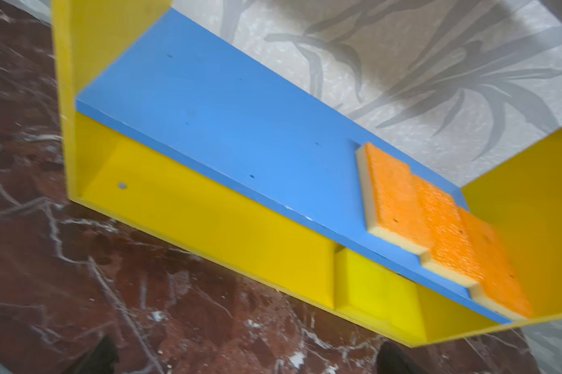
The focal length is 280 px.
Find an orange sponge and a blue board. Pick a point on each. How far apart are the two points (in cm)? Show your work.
Orange sponge: at (391, 206), depth ≈ 28.4 cm
Blue board: at (185, 94), depth ≈ 26.6 cm
Gap in the image plane ≈ 23.3 cm
Depth gap = 28.4 − 26.6 = 1.8 cm
Distance = √(gap in the image plane² + depth gap²) = √(23.3² + 1.8²) = 23.4 cm
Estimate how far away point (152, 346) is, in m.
0.273
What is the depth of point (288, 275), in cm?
37.5
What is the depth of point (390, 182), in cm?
30.7
